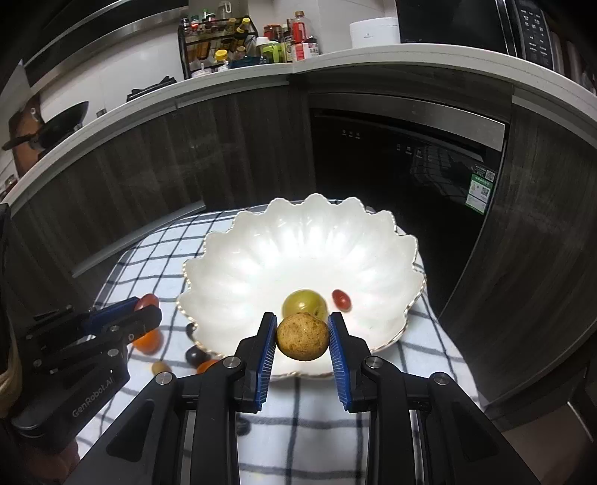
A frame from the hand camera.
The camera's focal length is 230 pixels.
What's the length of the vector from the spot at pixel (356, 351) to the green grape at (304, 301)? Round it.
approx. 14 cm
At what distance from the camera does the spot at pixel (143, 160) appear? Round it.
approx. 50 cm
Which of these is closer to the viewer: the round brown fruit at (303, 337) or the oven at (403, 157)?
the round brown fruit
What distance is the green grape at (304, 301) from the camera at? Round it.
approx. 23 cm
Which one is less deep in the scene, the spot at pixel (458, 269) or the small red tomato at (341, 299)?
the small red tomato at (341, 299)
